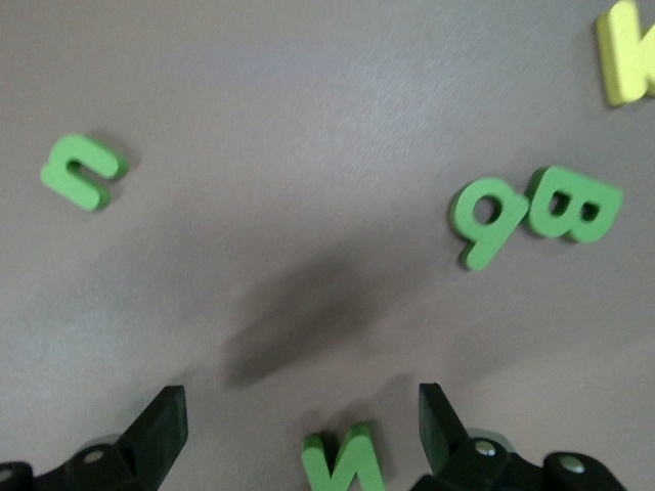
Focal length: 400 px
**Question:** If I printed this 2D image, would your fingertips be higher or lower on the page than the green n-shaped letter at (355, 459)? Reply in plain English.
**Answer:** In the 2D image, the fingertips appear higher than the green n-shaped letter at (355, 459).

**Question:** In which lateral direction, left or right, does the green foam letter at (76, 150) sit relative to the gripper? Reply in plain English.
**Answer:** Left.

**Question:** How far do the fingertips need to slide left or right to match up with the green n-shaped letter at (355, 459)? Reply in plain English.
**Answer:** Close to 22 millimeters to the right.

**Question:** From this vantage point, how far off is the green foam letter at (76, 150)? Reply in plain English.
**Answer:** The camera is 145 millimeters from the green foam letter at (76, 150).

